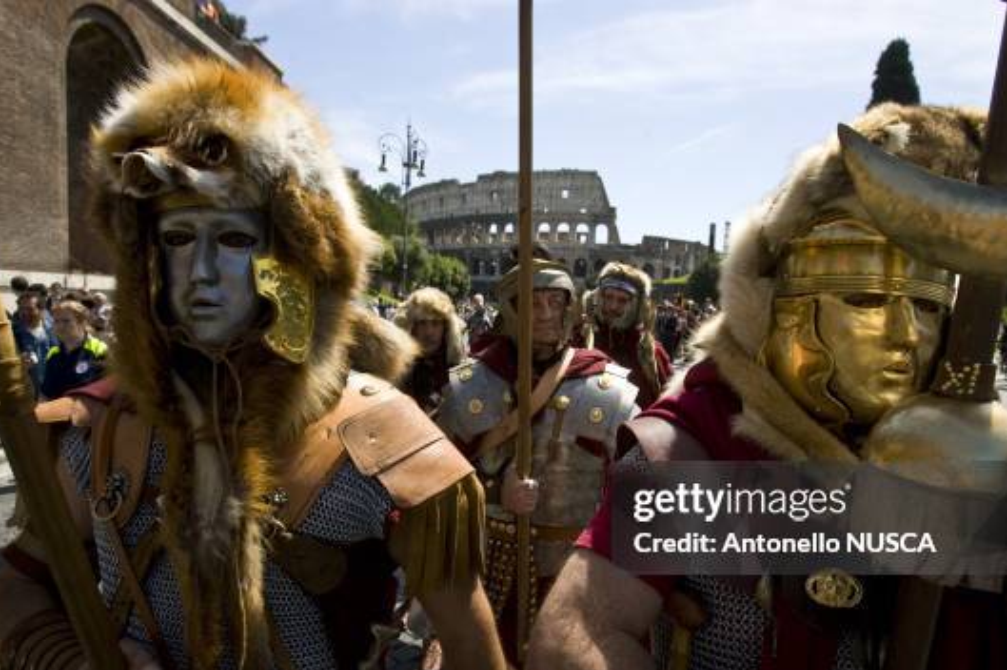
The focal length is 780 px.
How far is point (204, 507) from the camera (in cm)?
104.2
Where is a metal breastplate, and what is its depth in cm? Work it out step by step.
Position in the image: (549, 446)
Edge pixels: (478, 362), (594, 511)
Span in pixels = √((594 - 478)² + (511 - 362)²) = 189 px
Real span ≈ 49.2 cm
Distance from the camera = focal length · real span / span in pixels = 780 · 49.2 / 189 = 203.0 cm
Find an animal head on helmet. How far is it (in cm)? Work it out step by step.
Position in the image: (844, 275)
Edge pixels: (798, 400), (908, 107)
Span in pixels = √((908 - 798)² + (400 - 107)²) = 313 px
Real span ≈ 38.6 cm
Distance from the camera = focal length · real span / span in pixels = 780 · 38.6 / 313 = 96.2 cm
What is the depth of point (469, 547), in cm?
112.1
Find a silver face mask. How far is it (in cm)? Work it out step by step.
Position in the image: (212, 271)
Edge pixels: (208, 208), (217, 347)
Span in pixels = √((217 - 208)² + (347 - 208)²) = 139 px
Real span ≈ 19.2 cm
Distance from the camera = focal length · real span / span in pixels = 780 · 19.2 / 139 = 107.7 cm
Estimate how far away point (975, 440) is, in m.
0.723
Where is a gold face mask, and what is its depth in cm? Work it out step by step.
Position in the image: (853, 324)
Edge pixels: (846, 423), (861, 223)
Span in pixels = √((861 - 846)² + (423 - 223)²) = 201 px
Real span ≈ 24.5 cm
Distance from the camera = focal length · real span / span in pixels = 780 · 24.5 / 201 = 95.1 cm
